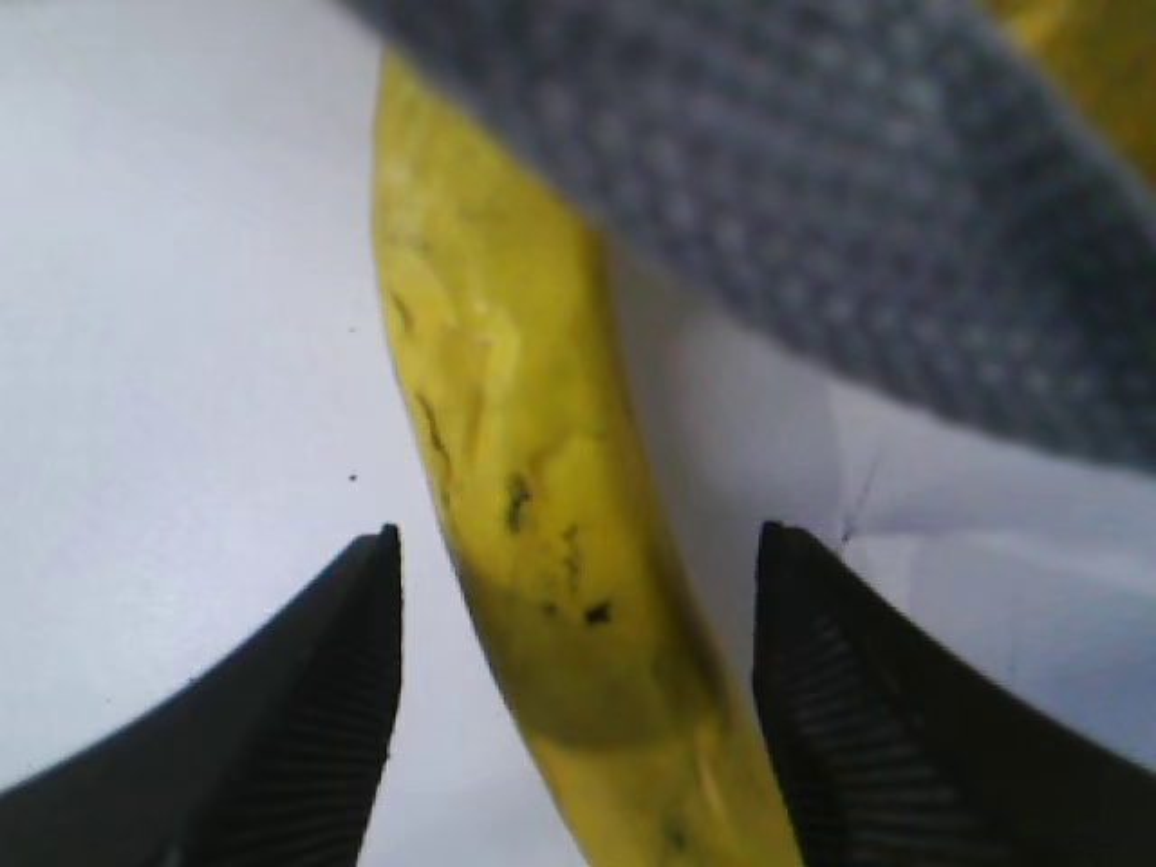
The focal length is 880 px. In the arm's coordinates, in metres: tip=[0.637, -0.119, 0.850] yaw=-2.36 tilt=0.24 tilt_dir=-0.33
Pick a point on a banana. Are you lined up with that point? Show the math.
Banana: at (542, 544)
Going straight down, the gripper lands at: (573, 586)
Offset right in the picture ≈ -0.003 m
Offset up in the picture ≈ 0.010 m
Picture right, in the arm's axes = (cos(yaw), sin(yaw)) = (cos(-2.36), sin(-2.36)) = (-0.710, -0.704)
Picture up, in the arm's axes = (-sin(yaw), cos(yaw)) = (0.704, -0.710)
Move = offset right * picture right + offset up * picture up = -0.003 * (-0.710, -0.704) + 0.010 * (0.704, -0.710) = (0.009, -0.005) m
Goal = tip + move = (0.637, -0.119) + (0.009, -0.005) = (0.646, -0.124) m
Length of the move = sqrt(0.009^2 + (-0.005)^2) = 0.010 m
Lined up (within 0.02 m)? 0.010 < 0.02, so yes
